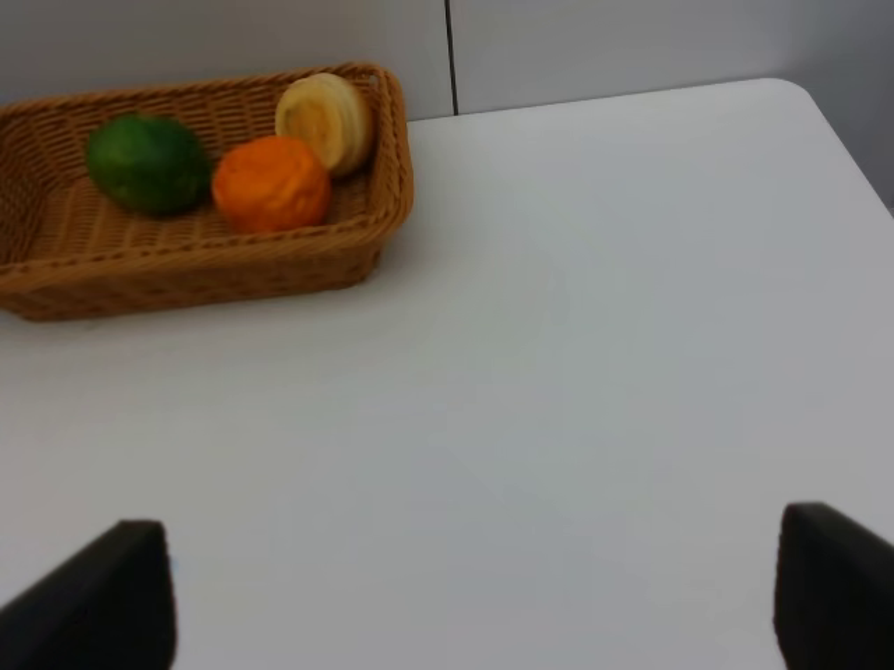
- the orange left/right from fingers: left: 11 centimeters
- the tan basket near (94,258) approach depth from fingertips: 37 centimeters
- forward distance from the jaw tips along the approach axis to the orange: 43 centimeters
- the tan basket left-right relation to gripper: left
